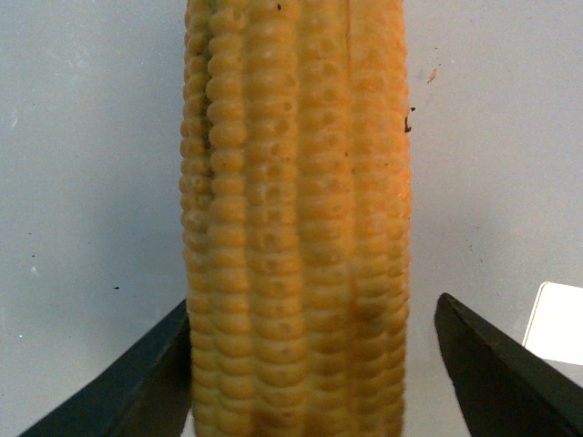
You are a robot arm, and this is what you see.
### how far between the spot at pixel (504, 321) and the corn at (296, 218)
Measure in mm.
91 mm

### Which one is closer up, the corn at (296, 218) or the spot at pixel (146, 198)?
The corn at (296, 218)

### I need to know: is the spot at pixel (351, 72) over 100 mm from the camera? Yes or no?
No

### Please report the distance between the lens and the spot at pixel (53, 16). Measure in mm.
105 mm

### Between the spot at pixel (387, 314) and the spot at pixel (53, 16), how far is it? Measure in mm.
123 mm

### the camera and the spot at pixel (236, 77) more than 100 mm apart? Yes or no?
No

